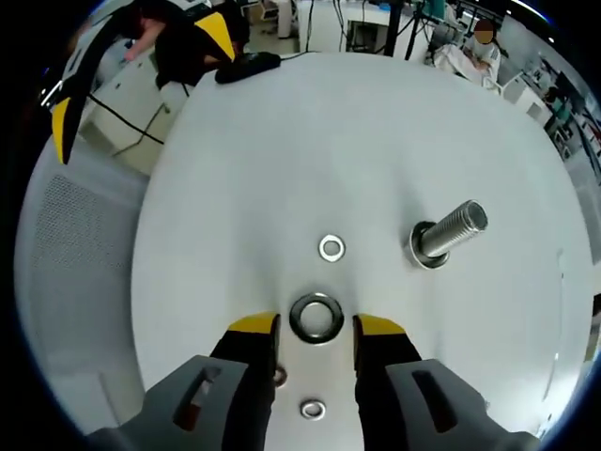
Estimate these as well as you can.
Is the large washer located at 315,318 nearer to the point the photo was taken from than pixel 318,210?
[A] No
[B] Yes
[B] Yes
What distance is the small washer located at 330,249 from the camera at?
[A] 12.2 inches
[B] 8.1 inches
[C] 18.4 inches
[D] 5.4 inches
[D] 5.4 inches
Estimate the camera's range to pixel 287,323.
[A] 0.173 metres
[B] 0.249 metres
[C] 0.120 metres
[C] 0.120 metres
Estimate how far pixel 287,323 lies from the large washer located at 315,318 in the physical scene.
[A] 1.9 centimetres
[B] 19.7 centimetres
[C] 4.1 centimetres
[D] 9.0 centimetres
[A] 1.9 centimetres
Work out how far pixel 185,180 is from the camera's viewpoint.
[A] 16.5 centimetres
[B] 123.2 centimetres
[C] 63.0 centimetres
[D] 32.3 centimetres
[A] 16.5 centimetres
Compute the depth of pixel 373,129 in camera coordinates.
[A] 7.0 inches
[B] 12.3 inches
[A] 7.0 inches
